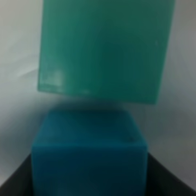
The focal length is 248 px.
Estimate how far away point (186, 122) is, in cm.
13.0
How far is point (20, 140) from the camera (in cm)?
13.5
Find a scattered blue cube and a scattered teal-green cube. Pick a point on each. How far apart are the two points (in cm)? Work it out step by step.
Scattered blue cube: at (88, 151), depth ≈ 9.8 cm
Scattered teal-green cube: at (104, 49), depth ≈ 9.5 cm
Difference in the image plane ≈ 4.0 cm
Depth difference = 9.8 - 9.5 = 0.3 cm
Distance = √(difference in the image plane² + depth difference²) = √(4.0² + 0.3²) = 4.0 cm
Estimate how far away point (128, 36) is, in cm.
9.4
